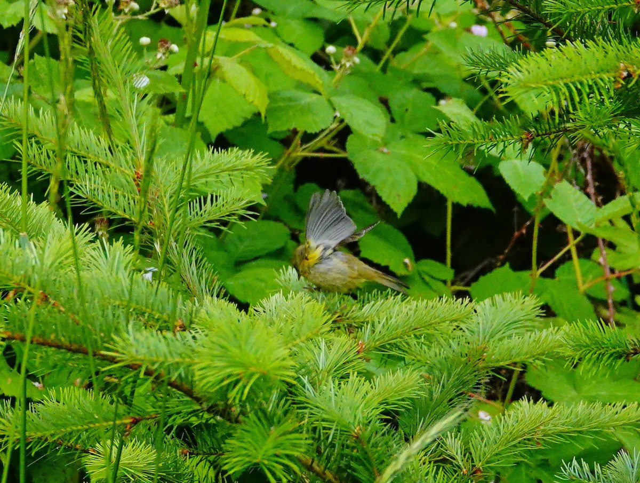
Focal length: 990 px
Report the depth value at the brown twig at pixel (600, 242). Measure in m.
around 0.997 meters
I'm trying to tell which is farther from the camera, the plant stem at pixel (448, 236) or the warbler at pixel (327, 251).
the plant stem
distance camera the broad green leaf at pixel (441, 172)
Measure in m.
around 0.967 meters
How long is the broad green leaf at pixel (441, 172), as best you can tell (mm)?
around 114 millimeters
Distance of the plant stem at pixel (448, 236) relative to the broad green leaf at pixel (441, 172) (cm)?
around 9.3 centimeters
